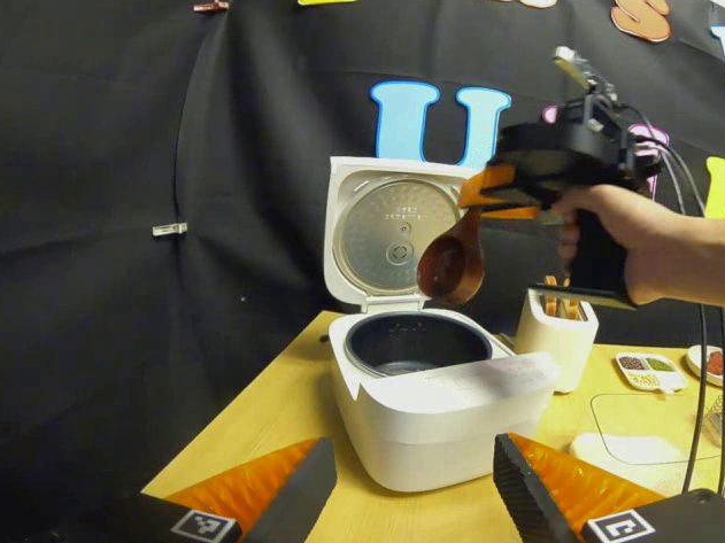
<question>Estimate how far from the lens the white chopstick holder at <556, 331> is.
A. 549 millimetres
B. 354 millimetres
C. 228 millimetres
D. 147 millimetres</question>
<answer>A.</answer>
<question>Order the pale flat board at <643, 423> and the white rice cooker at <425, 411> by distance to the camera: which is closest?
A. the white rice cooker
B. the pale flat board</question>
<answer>A.</answer>
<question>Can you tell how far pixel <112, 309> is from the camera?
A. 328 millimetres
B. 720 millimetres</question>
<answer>B.</answer>
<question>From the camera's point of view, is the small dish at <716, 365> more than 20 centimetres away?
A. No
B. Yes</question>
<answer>B.</answer>
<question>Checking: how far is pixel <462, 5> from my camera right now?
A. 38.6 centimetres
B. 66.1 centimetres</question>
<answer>B.</answer>
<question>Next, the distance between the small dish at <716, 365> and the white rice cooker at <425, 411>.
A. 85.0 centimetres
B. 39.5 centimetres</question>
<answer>A.</answer>
